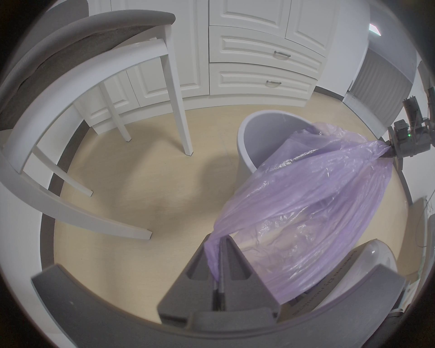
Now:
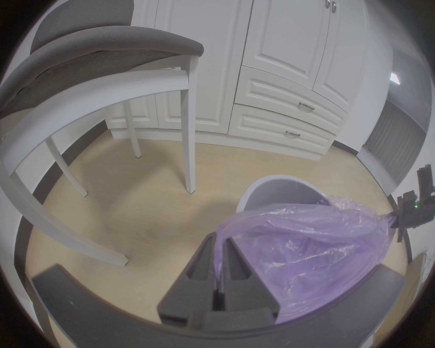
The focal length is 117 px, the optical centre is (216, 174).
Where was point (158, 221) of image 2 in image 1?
[168, 187]
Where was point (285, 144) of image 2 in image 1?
[268, 94]
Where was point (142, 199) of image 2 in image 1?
[146, 175]
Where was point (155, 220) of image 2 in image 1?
[165, 188]
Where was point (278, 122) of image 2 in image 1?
[257, 73]
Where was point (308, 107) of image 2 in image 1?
[284, 55]
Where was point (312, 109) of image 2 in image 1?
[289, 56]
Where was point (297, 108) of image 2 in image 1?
[273, 57]
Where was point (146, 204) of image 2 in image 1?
[151, 177]
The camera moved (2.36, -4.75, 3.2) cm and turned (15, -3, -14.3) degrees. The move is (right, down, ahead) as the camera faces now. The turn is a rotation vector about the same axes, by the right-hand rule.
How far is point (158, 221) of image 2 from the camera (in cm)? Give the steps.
Match in image 1: (168, 187)
Lens distortion: too large to triangulate
Depth ≈ 34.5 cm
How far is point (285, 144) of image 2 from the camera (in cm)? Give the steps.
Match in image 1: (268, 94)
Lens distortion: too large to triangulate
Depth ≈ 68.8 cm
